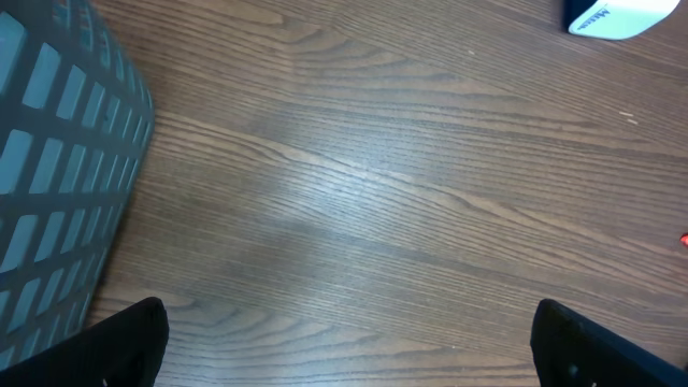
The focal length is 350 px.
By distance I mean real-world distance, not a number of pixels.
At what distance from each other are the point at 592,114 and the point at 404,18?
9.65 inches

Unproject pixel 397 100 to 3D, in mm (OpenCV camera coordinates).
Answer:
(53, -97, 359)

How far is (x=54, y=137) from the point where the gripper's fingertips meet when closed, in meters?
0.161

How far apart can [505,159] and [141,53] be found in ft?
1.243

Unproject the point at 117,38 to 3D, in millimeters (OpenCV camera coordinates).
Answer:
(-208, -142, 314)

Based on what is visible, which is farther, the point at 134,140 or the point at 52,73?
the point at 134,140

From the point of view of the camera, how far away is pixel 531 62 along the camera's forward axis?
38.6 cm

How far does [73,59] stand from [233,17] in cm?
20.4

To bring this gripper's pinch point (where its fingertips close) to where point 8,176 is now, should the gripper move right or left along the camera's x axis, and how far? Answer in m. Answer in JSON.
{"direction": "left", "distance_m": 0.134}

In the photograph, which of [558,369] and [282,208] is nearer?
[558,369]

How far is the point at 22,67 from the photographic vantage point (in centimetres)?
12.8

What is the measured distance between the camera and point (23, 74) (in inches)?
5.12

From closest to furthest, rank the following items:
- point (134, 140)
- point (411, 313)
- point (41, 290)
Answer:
point (41, 290)
point (134, 140)
point (411, 313)

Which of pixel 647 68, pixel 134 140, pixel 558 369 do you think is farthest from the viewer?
pixel 647 68

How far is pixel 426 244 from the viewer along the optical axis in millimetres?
364

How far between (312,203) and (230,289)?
112mm

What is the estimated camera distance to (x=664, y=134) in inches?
16.43

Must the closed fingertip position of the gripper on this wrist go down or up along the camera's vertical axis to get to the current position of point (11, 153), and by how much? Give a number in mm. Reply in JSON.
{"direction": "up", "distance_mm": 50}

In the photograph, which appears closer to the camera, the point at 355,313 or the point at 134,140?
the point at 134,140

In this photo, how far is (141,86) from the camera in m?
0.265

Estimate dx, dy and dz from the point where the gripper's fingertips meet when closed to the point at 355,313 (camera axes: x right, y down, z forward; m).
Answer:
(0.011, 0.086, 0.255)

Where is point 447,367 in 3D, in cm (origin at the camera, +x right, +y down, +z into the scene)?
(10.8, 18.2, 36.7)

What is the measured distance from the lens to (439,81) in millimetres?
367

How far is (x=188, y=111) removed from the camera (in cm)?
32.4

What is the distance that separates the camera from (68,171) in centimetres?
18.1

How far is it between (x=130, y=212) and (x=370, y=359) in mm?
270

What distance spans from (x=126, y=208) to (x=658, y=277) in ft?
1.934
